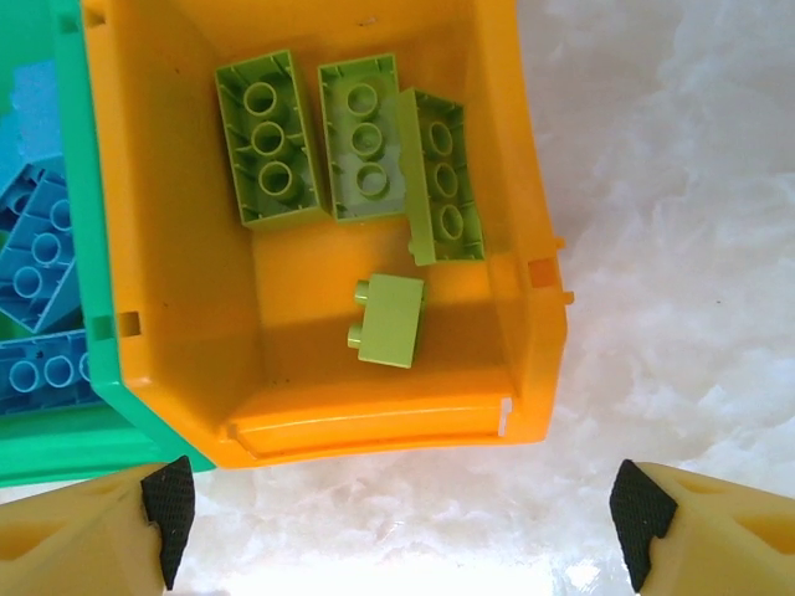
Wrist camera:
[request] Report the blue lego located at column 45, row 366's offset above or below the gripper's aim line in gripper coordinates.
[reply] 38 mm down
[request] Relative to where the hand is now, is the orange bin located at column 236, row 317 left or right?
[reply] Left
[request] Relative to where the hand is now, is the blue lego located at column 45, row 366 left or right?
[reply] Left
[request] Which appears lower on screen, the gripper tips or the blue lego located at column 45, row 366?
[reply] The gripper tips
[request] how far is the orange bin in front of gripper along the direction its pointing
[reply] 98 mm
